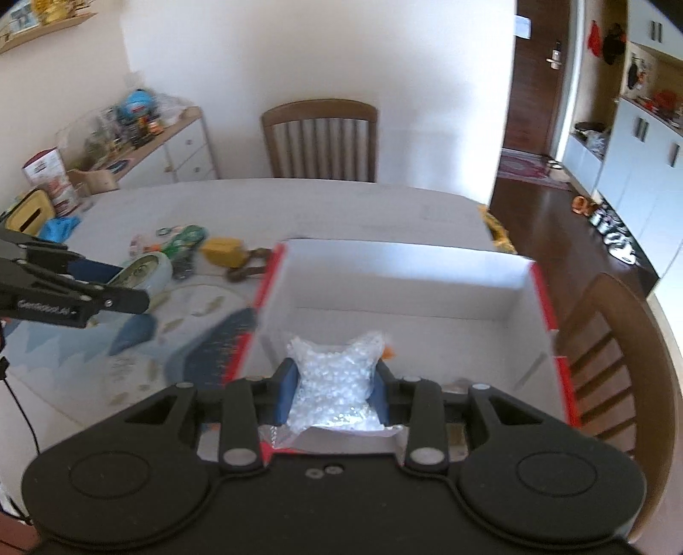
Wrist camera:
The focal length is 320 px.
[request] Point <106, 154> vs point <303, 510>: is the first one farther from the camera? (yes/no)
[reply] Yes
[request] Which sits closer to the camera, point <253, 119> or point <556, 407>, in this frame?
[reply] Point <556, 407>
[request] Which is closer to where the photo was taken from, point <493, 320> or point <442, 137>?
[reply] Point <493, 320>
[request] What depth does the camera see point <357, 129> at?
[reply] 110.4 centimetres
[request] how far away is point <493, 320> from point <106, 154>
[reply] 131.7 centimetres
